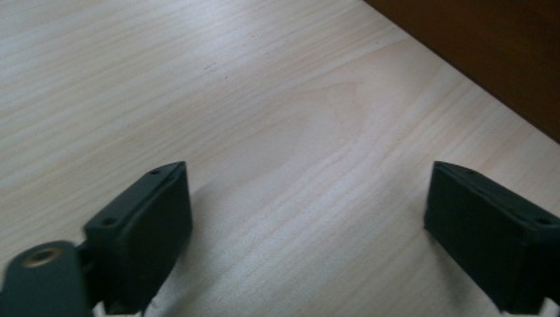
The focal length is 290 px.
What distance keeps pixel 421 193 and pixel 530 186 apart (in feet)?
0.123

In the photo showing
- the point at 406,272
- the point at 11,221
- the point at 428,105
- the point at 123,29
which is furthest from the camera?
the point at 123,29

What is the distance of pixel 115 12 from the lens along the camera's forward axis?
0.167 m

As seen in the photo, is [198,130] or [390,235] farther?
[198,130]

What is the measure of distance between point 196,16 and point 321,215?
134mm

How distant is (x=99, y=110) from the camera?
0.135m

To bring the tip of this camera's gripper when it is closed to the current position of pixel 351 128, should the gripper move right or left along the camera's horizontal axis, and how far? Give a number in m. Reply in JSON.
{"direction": "right", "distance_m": 0.023}

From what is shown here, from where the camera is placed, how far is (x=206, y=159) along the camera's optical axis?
0.124 meters

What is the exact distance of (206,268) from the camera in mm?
98

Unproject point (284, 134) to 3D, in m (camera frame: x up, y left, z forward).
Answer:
(0.011, -0.002, 0.129)

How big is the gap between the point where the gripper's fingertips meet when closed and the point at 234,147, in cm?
3.5

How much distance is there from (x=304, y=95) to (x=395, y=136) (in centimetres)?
4.6

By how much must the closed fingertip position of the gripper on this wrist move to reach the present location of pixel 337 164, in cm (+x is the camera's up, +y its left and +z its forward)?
(0.5, -1.5, 0.9)

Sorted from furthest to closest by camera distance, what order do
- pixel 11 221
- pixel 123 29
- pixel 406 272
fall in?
pixel 123 29 > pixel 11 221 > pixel 406 272

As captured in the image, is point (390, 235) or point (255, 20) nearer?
point (390, 235)

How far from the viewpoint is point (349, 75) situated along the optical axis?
0.474 ft

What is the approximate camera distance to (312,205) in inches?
4.52

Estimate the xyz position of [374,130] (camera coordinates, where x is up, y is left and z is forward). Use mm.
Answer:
(13, -43, 130)

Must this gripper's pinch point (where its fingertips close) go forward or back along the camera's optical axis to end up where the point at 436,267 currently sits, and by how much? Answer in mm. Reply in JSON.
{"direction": "back", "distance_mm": 24}

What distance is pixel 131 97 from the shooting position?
13.8cm

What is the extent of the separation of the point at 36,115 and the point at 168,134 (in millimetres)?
65

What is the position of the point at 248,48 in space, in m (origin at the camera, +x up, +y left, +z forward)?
(0.059, 0.017, 0.153)

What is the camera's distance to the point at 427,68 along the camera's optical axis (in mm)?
147

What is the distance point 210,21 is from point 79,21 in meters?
0.075

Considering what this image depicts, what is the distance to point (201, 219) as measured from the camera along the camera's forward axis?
112mm

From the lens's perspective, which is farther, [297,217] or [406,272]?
[297,217]
